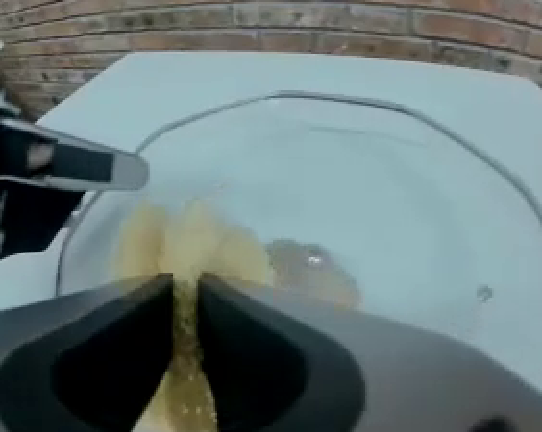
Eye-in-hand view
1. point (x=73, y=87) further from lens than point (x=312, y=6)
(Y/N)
Y.
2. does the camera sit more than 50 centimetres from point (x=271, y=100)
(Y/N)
N.
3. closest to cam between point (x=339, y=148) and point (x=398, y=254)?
Point (x=398, y=254).
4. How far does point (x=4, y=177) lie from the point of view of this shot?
11.9 centimetres.
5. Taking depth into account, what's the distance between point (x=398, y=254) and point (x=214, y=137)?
23.4 centimetres.
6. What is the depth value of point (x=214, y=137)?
34.4 centimetres.
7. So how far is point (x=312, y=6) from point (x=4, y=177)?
61.2 centimetres.
